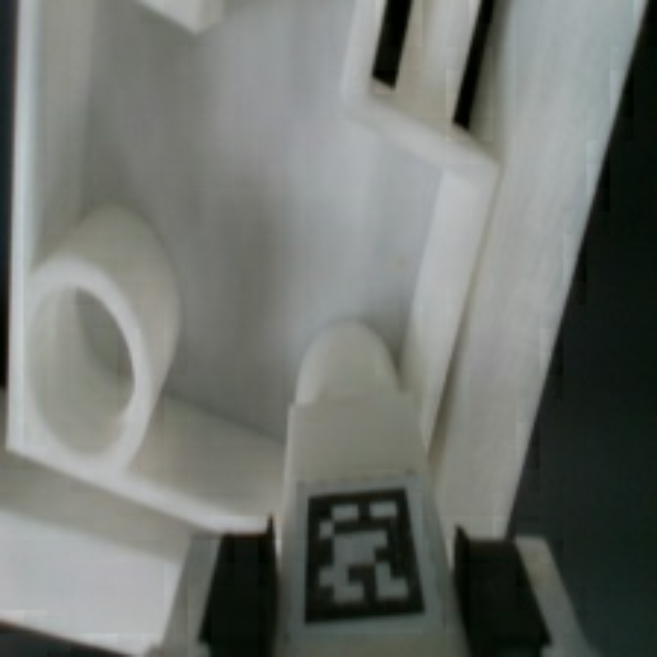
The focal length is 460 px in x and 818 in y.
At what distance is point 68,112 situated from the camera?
115 mm

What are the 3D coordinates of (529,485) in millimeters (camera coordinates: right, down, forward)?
(64, 30, 152)

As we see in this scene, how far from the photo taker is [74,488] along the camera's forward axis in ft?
0.418

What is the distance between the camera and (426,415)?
4.58 inches

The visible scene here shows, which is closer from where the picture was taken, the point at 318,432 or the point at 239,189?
the point at 318,432

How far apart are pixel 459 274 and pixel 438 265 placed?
0.043 ft

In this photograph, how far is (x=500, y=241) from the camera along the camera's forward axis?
105 millimetres

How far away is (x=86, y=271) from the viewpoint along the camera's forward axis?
105mm

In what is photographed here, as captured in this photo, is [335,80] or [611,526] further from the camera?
[611,526]

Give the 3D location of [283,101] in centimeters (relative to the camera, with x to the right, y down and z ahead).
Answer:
(-1.3, -3.3, 12.3)

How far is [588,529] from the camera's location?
0.157 m

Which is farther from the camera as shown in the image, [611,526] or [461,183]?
[611,526]

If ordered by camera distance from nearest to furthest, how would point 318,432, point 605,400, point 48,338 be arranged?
point 318,432 < point 48,338 < point 605,400

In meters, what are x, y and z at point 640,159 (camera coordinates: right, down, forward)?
(0.086, -0.026, 0.130)

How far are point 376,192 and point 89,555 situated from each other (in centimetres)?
9.3

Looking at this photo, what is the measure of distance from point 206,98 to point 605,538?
15.1cm

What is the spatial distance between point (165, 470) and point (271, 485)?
28 millimetres

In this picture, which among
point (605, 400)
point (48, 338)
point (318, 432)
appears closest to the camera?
point (318, 432)

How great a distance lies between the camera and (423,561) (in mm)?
77

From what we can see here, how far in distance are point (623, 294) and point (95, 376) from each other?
0.154 metres

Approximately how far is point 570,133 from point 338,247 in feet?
0.196

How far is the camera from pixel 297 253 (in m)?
0.132

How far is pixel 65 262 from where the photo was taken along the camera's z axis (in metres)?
0.105
